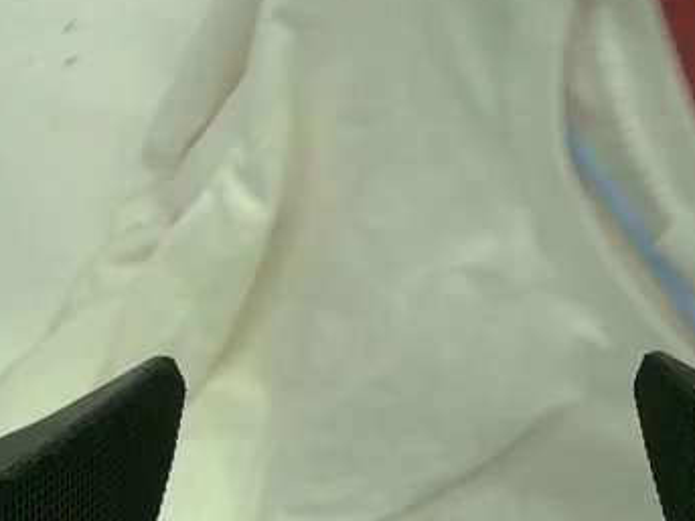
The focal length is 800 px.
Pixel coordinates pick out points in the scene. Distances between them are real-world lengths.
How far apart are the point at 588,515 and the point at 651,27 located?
193 millimetres

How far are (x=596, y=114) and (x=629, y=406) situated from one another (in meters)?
0.11

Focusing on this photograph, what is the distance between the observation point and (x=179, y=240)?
384 millimetres

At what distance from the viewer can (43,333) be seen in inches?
18.73

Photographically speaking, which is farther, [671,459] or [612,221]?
[612,221]

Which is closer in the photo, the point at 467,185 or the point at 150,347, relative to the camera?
the point at 467,185

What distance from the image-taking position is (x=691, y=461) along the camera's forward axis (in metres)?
0.12

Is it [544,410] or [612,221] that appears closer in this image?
[612,221]

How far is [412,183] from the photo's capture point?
1.041ft

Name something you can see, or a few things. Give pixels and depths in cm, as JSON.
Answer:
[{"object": "collar", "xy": [645, 197], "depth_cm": 25.1}]

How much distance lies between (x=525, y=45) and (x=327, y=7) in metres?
0.09

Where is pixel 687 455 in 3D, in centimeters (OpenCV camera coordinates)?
(5.2, 3.0, 11.8)

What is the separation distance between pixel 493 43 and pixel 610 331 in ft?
0.35

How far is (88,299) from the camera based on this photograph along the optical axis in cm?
48.5

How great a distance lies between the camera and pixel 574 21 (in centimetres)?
23.7

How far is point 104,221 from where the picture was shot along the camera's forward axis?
1.652 feet

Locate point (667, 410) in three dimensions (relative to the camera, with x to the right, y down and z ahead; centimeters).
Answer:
(5.3, 2.5, 12.8)

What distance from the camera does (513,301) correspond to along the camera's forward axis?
0.30 meters
